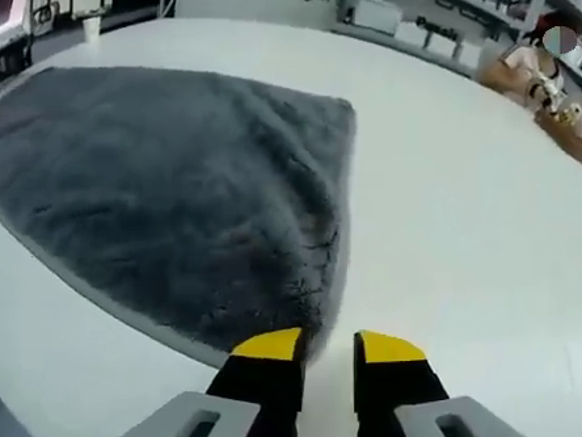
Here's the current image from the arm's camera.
Tell me how far into the scene point x=92, y=183 sits, measured from the camera.
a: 1.1 in
b: 2.0 in
c: 3.7 in
d: 7.0 in
d
In this picture, how far from the camera is the towel near x=161, y=193?
a: 3.3 in
b: 7.1 in
c: 1.5 in
d: 0.7 in
b
Given point x=434, y=36 and point x=337, y=232, return the one closer to the camera.
a: point x=337, y=232
b: point x=434, y=36
a
Note to self: check how much farther point x=316, y=145 is from the camera than point x=180, y=156.
a: 0.8 in
b: 1.4 in
c: 2.3 in
d: 0.5 in
b
